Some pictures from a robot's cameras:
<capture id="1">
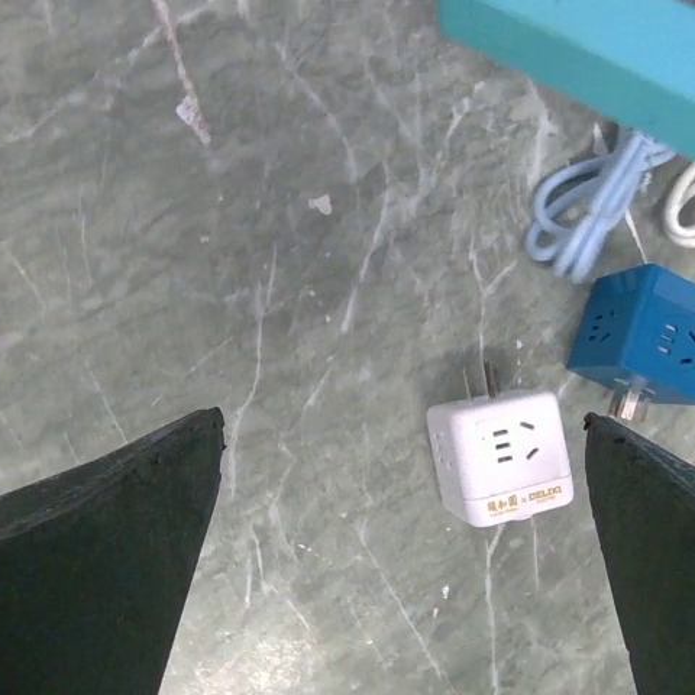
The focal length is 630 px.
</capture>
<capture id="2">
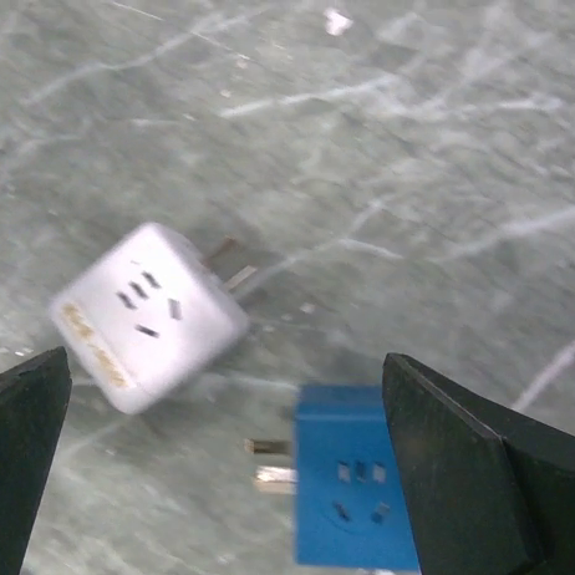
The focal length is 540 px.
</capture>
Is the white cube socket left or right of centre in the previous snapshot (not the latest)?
right
